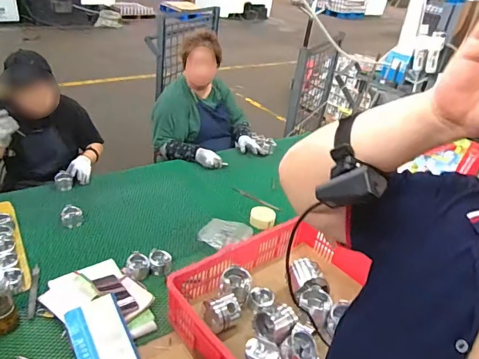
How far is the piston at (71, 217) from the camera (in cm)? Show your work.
Opposite edges: (71, 204), (71, 229)
True size ≈ 8.9 cm
Apparent size = 229 - 204 = 25 px
Focal length ≈ 390 px
Depth = focal length * true size / apparent size = 390 * 8.9 / 25 = 138.8 cm
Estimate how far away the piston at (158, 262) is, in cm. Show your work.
Opposite edges: (159, 249), (159, 276)
True size ≈ 8.6 cm
Apparent size = 276 - 249 = 27 px
Depth = focal length * true size / apparent size = 390 * 8.6 / 27 = 124.2 cm
